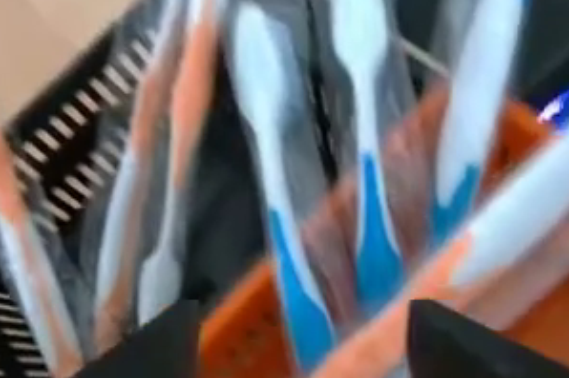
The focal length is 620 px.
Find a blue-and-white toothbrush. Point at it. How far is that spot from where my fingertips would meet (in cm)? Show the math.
Where the fingertips would meet: at (301, 325), depth ≈ 10.9 cm
Blue-and-white toothbrush: at (491, 41), depth ≈ 15.0 cm
Ahead = object depth − fingertip depth = 15.0 − 10.9 = 4.1 cm
Right of the fingertips ≈ 5.0 cm
Down from the fingertips ≈ -6.2 cm
Distance = √(ahead² + right² + down²) = √(4.1² + 5.0² + (-6.2)²) = 9.0 cm
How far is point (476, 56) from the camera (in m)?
0.151
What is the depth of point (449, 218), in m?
0.154
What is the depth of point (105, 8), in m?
0.308
